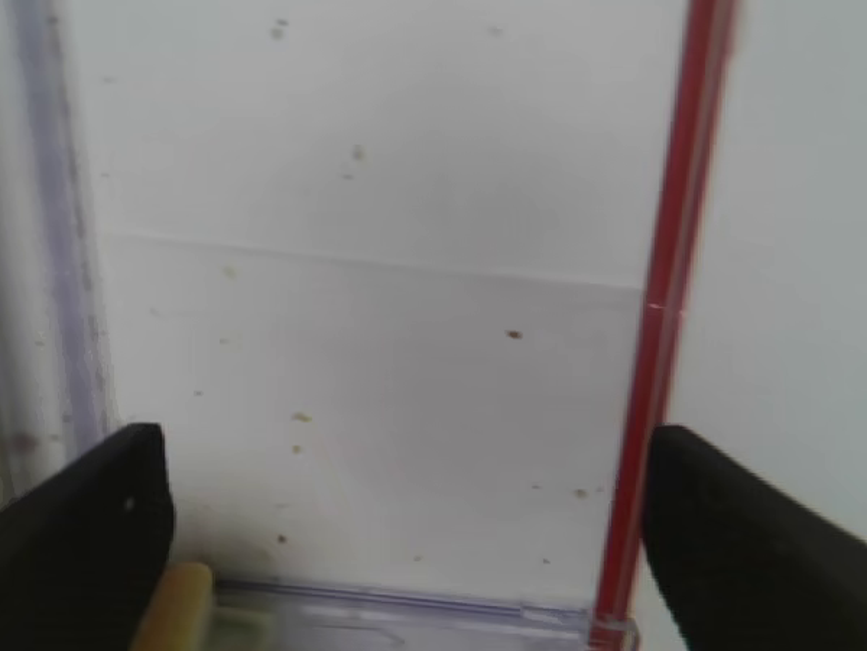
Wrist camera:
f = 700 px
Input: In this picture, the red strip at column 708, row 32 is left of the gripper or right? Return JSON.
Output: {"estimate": "right"}
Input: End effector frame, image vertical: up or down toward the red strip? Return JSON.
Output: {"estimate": "up"}
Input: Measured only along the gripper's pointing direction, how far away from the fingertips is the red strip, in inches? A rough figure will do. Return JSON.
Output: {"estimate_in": 3}
